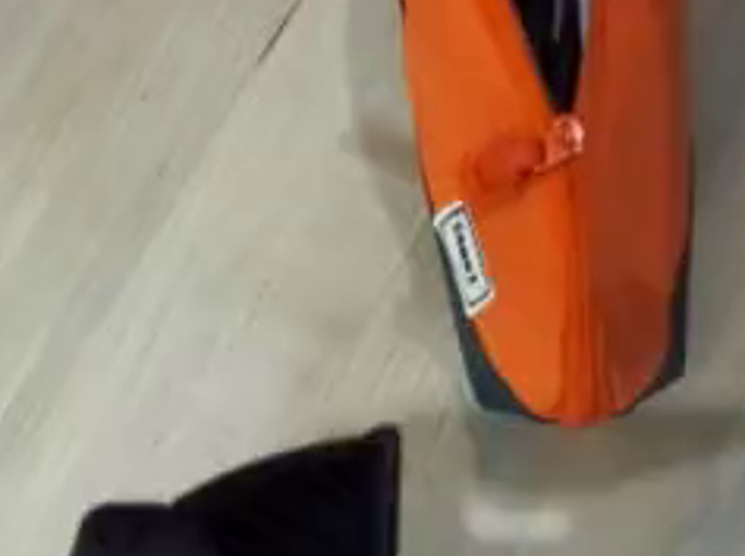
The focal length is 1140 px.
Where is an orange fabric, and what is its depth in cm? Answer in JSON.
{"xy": [567, 180], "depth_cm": 34.4}
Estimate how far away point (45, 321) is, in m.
0.45
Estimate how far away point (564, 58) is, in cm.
36.6
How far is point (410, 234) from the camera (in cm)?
44.2
